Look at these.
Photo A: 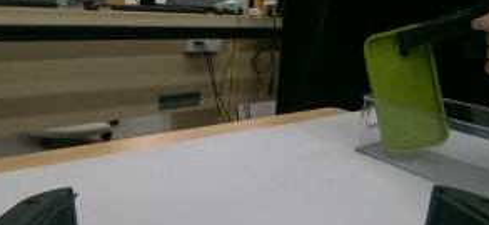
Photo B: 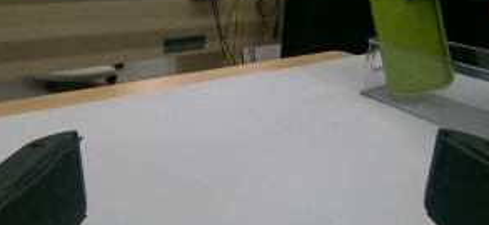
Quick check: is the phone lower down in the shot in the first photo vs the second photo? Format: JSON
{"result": "yes"}
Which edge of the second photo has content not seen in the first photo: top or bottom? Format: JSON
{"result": "bottom"}
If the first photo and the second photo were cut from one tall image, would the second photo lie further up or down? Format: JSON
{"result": "down"}
